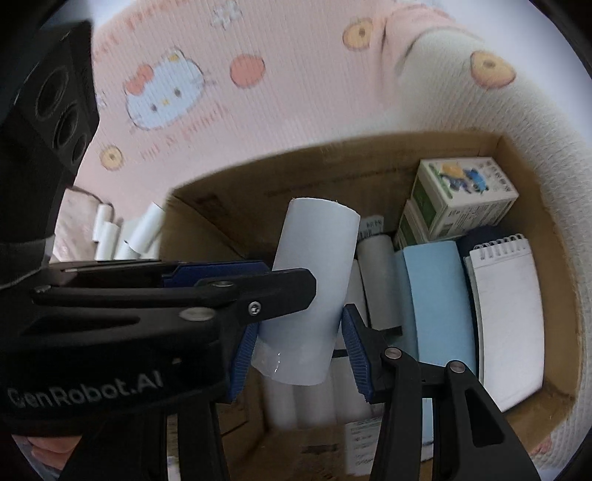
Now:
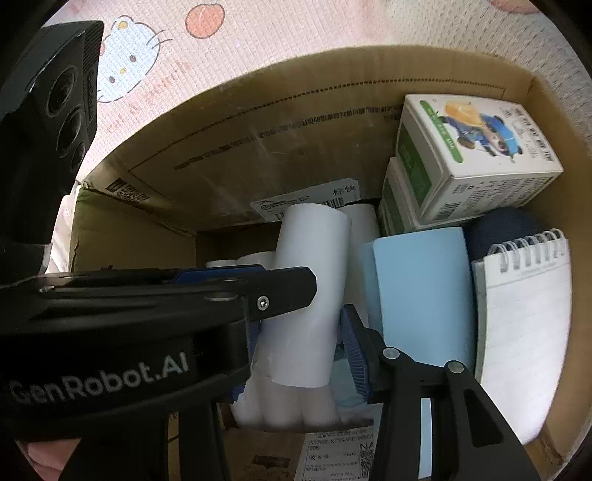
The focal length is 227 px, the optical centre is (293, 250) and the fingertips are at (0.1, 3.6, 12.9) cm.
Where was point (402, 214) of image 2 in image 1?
[415, 236]
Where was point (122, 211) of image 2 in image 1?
[198, 222]
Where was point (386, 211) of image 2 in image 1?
[401, 238]
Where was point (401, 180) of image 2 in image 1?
[414, 213]
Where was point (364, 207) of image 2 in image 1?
[384, 237]
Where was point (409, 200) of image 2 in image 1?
[420, 226]
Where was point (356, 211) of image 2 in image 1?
[379, 240]
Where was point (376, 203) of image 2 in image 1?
[393, 235]
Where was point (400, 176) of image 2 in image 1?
[413, 211]
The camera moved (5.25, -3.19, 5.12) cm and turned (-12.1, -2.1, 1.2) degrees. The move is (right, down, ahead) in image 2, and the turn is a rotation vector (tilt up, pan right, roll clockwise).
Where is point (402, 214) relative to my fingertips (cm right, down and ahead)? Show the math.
In image 1: (415, 236)
Lens distortion: large, but it mostly cancels out here
Corrected for the turn = (415, 236) rotated by (12.1, 2.1, -1.2) degrees = (430, 183)
Shift in y = 183 - 214 = -31 px
Pixels from centre = 183 - 250 = -67 px
Depth = (focal length * move down - pixels from centre * move ahead) / shift = (227 * (-3.19) - (-67) * 5.12) / (-31) = (-724.13 - (-343.04)) / (-31) = -381.09 / (-31) = 12.3 cm
Right of the camera ≈ 6.4 cm
Down from the camera ≈ -2.1 cm
From the fingertips = (right, down, depth) - fingertips = (6.4, -2.1, 12.3) - (0.1, 3.6, 12.9) = (6.3, -5.7, -0.6) cm
Between the fingers? no
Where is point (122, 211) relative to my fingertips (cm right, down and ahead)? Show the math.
In image 1: (198, 222)
Lens distortion: too large to triangulate
Depth by eye ≈ 13.4 cm
Right of the camera ≈ -13.0 cm
Down from the camera ≈ -2.9 cm
From the fingertips = (right, down, depth) - fingertips = (-13.0, -2.9, 13.4) - (0.1, 3.6, 12.9) = (-13.1, -6.5, 0.5) cm
Between the fingers? no
